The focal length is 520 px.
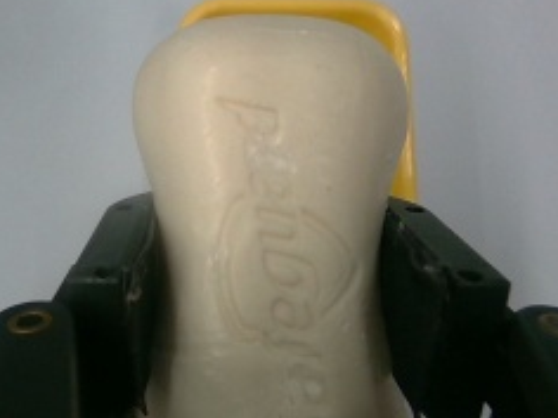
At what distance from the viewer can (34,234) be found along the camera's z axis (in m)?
0.214

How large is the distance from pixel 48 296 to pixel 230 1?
14.5 centimetres

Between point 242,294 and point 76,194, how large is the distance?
0.171 m

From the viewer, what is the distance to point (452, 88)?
0.252 m

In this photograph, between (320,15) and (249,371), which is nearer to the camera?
(249,371)

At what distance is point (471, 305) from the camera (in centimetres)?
7.0

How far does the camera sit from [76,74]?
22.8cm

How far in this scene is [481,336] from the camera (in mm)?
71

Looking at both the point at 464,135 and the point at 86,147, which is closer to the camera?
the point at 86,147

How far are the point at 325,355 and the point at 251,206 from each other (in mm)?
24

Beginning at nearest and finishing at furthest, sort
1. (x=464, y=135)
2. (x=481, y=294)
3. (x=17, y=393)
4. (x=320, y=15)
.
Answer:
(x=17, y=393) → (x=481, y=294) → (x=320, y=15) → (x=464, y=135)

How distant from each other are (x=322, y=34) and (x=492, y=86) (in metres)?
0.201

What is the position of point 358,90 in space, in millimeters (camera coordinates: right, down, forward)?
(11, -17, 77)

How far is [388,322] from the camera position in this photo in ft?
0.272

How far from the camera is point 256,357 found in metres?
0.072

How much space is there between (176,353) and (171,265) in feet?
0.042

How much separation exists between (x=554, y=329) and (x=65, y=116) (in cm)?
21.1

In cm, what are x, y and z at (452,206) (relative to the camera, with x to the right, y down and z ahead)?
(7.6, -0.1, 24.2)

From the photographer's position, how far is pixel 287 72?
0.246 feet

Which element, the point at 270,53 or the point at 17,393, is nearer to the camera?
the point at 17,393

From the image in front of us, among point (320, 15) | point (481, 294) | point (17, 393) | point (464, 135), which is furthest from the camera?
point (464, 135)

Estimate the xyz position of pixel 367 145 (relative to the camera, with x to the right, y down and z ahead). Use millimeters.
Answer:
(13, -9, 78)

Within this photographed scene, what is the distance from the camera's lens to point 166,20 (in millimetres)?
239
